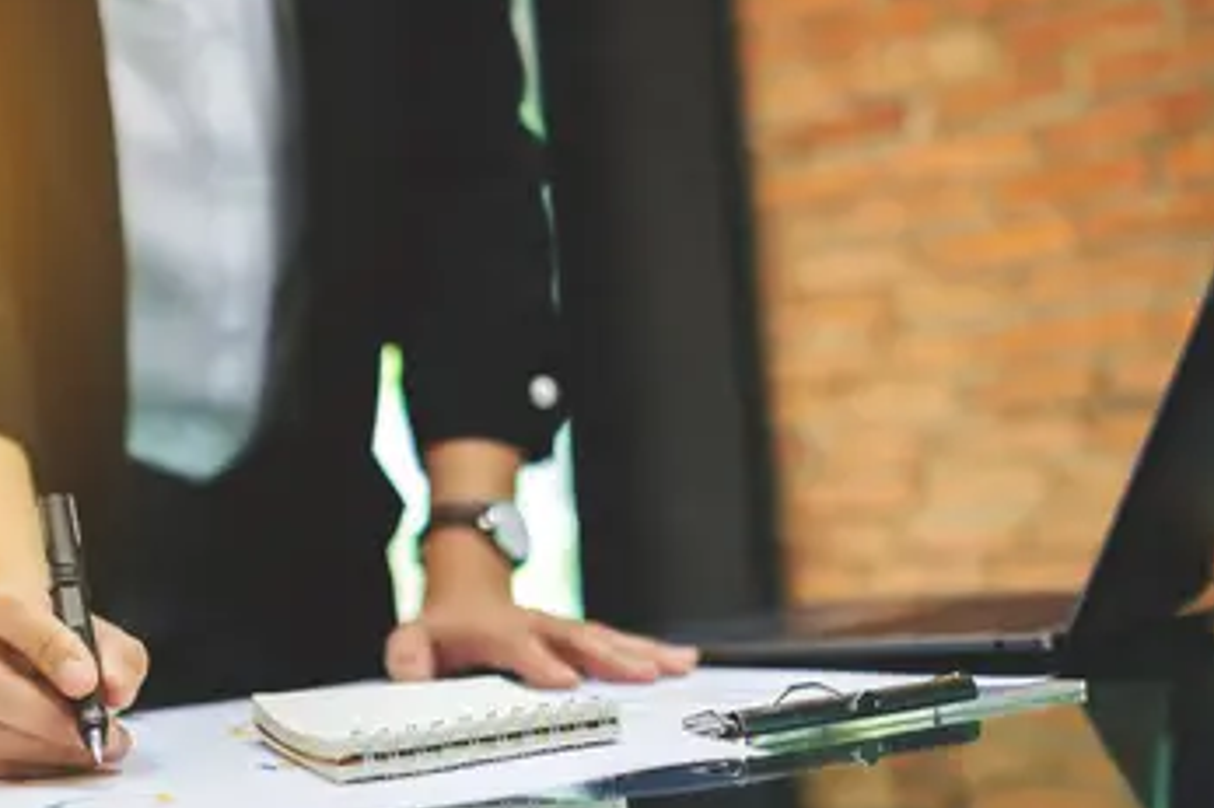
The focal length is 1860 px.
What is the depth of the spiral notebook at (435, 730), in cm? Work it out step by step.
Edges: (267, 744), (612, 702)
True size ≈ 13.9 cm
Size in the image = √((612 - 267)² + (744 - 702)²) = 348 px
Distance from the camera = focal length · true size / size in the image = 1860 · 13.9 / 348 = 74.3 cm
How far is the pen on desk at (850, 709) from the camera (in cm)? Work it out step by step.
Edges: (685, 725), (975, 679)
True size ≈ 12.5 cm
Size in the image = √((975 - 685)² + (725 - 679)²) = 294 px
Distance from the camera = focal length · true size / size in the image = 1860 · 12.5 / 294 = 79.1 cm
